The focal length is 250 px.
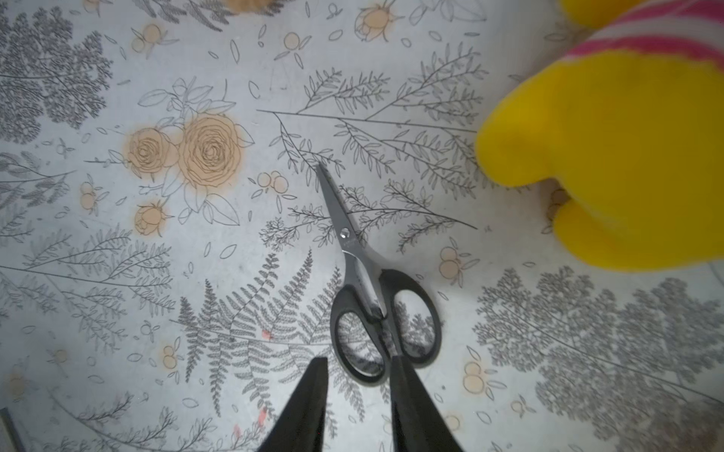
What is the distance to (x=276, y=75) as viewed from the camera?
146mm

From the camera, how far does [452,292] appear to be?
0.138m

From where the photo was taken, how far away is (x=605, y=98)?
2.92 inches

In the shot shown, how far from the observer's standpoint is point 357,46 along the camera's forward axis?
0.462 feet

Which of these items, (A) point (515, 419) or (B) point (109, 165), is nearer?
(A) point (515, 419)

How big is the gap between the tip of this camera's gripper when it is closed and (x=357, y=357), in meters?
0.053

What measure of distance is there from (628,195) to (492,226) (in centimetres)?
6.0

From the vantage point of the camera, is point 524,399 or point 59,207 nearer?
point 524,399

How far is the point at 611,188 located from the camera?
80 millimetres

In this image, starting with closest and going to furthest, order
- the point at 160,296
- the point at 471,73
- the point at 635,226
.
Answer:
the point at 635,226, the point at 471,73, the point at 160,296

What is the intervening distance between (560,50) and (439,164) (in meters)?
0.080

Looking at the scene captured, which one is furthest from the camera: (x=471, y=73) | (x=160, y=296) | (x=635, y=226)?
(x=160, y=296)

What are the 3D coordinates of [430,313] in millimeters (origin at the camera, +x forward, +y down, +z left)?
(139, 45, -39)

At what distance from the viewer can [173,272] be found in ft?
0.513

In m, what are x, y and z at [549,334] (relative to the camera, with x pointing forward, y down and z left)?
(0.133, 0.053, -0.100)

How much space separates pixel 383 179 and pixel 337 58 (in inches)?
2.69

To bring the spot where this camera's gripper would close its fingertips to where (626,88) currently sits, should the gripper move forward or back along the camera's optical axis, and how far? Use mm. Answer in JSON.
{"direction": "back", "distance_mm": 25}

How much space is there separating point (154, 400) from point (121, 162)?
0.142 meters

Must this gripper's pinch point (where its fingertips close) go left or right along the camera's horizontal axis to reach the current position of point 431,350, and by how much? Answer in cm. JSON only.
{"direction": "right", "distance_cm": 3.9}

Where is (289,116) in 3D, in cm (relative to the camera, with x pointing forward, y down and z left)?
(14.6, -5.9, 3.9)

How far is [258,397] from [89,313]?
122 millimetres

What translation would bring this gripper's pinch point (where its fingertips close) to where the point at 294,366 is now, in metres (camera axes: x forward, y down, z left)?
(0.053, 0.026, 0.038)

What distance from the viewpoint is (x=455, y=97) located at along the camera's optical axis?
136 millimetres

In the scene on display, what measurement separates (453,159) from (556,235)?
0.210 ft

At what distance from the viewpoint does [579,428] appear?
0.132 meters

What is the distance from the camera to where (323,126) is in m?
0.144

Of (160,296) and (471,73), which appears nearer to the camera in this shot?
(471,73)
